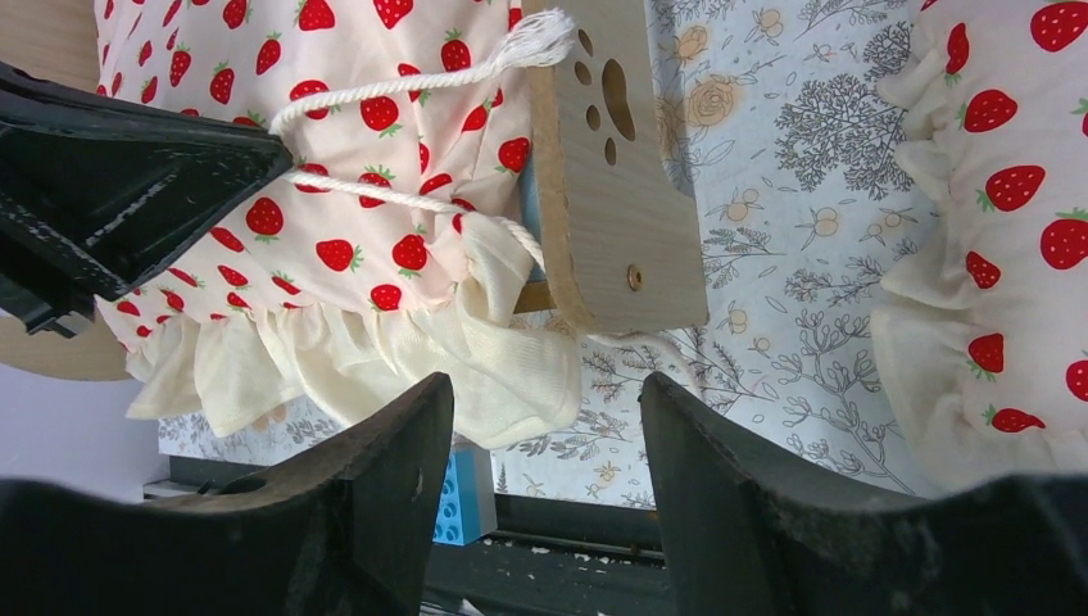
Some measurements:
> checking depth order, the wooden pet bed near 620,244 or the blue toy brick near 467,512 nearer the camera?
The wooden pet bed.
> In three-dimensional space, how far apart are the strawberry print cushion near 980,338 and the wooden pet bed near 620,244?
0.15 m.
